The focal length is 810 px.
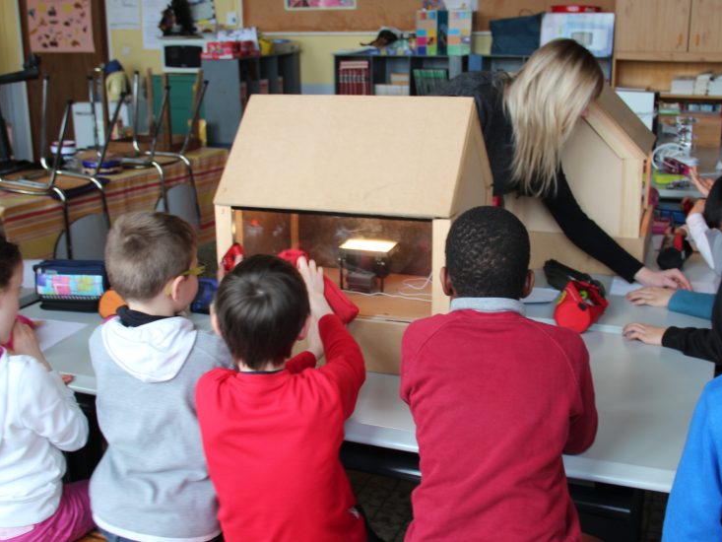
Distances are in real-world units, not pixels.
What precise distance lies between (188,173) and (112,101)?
6.48ft

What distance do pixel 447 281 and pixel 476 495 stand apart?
0.37 m

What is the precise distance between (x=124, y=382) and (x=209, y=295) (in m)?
0.63

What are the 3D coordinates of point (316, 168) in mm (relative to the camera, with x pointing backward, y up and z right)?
(-1750, 221, -95)

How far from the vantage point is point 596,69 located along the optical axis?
222 cm

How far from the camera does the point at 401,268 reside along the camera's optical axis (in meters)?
1.85

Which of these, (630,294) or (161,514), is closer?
(161,514)

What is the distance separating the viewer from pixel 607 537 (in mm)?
1583

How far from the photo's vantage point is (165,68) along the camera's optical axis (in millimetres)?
6734

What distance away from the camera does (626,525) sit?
1.51m

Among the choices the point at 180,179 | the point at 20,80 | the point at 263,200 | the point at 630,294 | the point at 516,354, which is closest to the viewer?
the point at 516,354

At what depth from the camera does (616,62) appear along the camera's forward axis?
5338mm

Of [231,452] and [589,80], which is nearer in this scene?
[231,452]

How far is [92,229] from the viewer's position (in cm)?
372

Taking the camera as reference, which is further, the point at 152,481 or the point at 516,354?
the point at 152,481

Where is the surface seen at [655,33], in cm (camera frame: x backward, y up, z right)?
(-515, 152, 188)

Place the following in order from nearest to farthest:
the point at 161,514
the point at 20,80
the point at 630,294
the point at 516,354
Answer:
the point at 516,354
the point at 161,514
the point at 630,294
the point at 20,80

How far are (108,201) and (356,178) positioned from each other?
2474 mm

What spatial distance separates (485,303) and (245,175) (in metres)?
0.73

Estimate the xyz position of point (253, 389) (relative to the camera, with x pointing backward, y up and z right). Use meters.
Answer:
(-1.34, -0.19, -0.18)

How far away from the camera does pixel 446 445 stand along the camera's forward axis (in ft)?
4.06

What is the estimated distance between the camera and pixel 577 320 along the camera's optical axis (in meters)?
1.93

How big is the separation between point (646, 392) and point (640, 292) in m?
0.60
